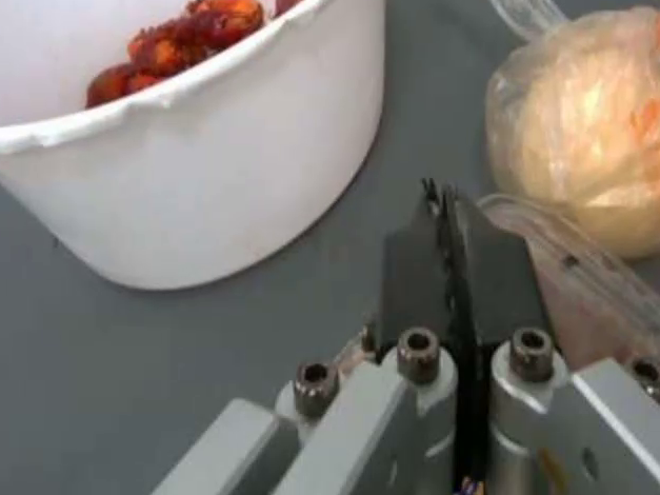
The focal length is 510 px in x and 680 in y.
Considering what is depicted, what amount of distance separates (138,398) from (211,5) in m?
0.20

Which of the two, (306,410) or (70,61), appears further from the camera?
(70,61)

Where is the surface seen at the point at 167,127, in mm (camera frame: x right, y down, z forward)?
(-57, -32, 189)

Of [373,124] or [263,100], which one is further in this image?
[373,124]

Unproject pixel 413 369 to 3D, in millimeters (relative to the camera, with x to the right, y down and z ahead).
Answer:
(15, 16, 90)

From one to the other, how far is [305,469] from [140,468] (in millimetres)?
171

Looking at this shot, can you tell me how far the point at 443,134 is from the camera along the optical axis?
272mm

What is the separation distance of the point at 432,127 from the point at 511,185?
0.252ft

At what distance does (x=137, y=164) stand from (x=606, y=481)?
0.17m

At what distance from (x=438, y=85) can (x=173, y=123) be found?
164 millimetres

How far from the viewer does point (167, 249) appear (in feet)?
0.77

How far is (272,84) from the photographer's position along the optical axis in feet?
0.65

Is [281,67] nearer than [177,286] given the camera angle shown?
Yes

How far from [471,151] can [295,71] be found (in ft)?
0.35

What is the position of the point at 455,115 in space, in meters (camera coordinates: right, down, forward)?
(0.070, -0.055, 0.278)

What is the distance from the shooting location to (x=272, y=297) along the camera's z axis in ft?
0.79

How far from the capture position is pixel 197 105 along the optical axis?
0.614ft

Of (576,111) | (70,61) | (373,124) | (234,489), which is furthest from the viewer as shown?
(70,61)

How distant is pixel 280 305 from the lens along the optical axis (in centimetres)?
23.6

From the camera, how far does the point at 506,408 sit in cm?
8.7

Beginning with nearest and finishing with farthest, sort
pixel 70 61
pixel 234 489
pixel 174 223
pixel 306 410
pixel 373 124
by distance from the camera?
pixel 234 489
pixel 306 410
pixel 174 223
pixel 373 124
pixel 70 61

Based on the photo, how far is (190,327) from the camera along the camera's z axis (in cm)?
24.4

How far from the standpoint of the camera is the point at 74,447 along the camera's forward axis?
0.23 meters
